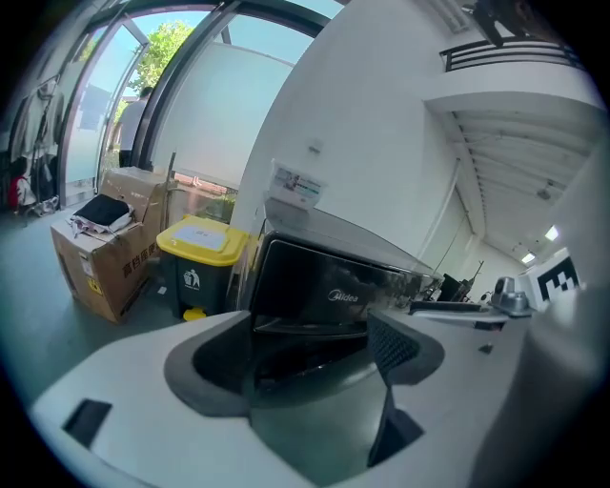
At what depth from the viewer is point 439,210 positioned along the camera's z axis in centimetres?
159.1

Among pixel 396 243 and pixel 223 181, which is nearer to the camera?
pixel 223 181

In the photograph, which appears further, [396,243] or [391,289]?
[396,243]

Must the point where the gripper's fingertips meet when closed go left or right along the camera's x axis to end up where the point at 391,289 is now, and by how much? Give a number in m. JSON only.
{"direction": "right", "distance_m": 0.121}

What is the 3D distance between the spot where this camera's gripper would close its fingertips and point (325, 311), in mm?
69

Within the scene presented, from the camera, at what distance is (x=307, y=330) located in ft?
0.57

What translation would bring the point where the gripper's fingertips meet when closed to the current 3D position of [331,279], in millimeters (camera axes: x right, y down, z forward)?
(18, -11, 45)

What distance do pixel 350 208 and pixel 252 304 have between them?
43.83 inches

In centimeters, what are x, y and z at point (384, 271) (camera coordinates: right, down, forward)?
(10.5, 4.0, 18.1)

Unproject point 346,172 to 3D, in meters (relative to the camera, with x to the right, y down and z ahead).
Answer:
(0.284, -0.513, 0.988)

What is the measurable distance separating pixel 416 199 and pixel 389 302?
1.65m

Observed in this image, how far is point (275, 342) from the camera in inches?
6.73

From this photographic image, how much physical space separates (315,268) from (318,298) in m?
0.04

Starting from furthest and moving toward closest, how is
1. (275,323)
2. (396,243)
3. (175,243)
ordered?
1. (396,243)
2. (175,243)
3. (275,323)

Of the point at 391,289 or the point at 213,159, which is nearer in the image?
the point at 391,289

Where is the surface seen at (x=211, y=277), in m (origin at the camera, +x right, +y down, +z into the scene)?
(-0.418, 0.155, 0.540)

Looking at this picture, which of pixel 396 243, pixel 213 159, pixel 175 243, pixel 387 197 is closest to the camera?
pixel 175 243

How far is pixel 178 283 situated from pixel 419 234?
2381mm

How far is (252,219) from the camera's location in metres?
0.92

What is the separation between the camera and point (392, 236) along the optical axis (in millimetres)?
1432

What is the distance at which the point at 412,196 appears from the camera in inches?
51.19

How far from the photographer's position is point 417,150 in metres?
1.08

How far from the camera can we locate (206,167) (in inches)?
35.82

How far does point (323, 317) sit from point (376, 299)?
0.283 ft

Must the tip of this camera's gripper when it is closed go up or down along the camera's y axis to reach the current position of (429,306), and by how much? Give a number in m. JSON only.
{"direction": "down", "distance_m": 0.036}

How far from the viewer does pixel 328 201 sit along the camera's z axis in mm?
1040

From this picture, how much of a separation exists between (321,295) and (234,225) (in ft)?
2.98
